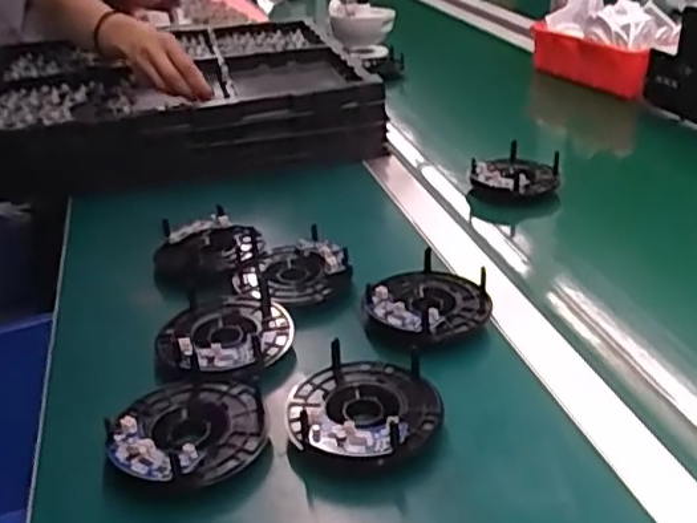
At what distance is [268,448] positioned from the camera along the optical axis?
1.560 ft

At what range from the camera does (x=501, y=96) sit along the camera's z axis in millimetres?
1330

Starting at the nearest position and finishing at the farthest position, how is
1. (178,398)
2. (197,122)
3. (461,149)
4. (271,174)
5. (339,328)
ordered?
(178,398) < (339,328) < (197,122) < (271,174) < (461,149)

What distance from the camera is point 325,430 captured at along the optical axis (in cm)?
46.5

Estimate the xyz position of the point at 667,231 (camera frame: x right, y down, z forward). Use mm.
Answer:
(481, -45, 1124)

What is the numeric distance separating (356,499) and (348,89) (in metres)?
0.540

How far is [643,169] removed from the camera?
3.725ft

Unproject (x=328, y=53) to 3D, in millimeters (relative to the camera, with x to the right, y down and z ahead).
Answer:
(-30, -314, 1126)

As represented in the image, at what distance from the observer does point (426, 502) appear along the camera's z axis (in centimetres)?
44.7

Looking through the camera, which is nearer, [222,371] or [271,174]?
[222,371]

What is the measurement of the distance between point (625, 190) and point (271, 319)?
32.07 inches

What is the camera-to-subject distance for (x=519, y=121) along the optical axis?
135.8 centimetres

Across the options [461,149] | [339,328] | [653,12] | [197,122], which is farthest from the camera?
[461,149]

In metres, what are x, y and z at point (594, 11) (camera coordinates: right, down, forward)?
(0.371, -0.378, 1.126)

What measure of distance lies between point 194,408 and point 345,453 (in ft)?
0.380

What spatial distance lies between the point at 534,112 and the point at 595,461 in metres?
0.961

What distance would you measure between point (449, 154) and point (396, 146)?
0.405m

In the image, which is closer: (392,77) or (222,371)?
(222,371)

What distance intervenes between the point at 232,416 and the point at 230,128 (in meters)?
0.449

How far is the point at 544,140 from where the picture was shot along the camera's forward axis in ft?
4.320

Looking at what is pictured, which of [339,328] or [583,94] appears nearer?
[339,328]

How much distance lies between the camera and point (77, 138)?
83.7 centimetres

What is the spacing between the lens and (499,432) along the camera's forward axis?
49.4 centimetres
